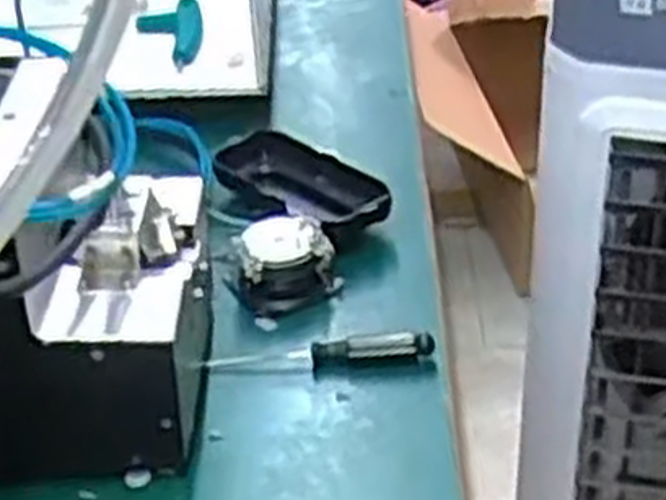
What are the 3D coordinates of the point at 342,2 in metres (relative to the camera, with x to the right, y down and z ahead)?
(0.008, -0.194, 0.974)

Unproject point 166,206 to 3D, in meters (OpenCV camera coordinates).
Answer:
(-0.077, -0.021, 0.601)

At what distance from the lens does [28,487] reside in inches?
22.41

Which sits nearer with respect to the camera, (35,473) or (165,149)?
(35,473)

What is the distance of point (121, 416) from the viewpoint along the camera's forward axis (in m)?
0.552

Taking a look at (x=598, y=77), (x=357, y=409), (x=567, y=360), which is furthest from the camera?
(x=567, y=360)

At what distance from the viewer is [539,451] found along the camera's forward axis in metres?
0.921

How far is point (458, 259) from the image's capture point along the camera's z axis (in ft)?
5.955

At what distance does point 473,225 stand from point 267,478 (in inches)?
53.30

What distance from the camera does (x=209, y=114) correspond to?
2.663 feet

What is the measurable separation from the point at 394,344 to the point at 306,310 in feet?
0.201

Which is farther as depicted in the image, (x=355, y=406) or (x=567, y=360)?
(x=567, y=360)

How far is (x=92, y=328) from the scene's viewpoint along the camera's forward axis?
0.550 m

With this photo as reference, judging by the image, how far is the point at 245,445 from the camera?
591 millimetres

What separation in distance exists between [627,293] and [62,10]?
0.445 m

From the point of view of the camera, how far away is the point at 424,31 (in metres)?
1.976

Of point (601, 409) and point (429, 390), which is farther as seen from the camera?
point (601, 409)

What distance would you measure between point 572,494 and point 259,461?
396 mm

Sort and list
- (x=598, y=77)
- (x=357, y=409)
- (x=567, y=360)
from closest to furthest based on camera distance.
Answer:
(x=357, y=409) < (x=598, y=77) < (x=567, y=360)

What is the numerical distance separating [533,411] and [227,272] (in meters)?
0.332

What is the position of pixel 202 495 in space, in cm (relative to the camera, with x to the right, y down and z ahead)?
(-5.6, 10.7, 56.8)

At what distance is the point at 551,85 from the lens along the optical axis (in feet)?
2.444

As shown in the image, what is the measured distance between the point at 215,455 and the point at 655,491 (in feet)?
1.538
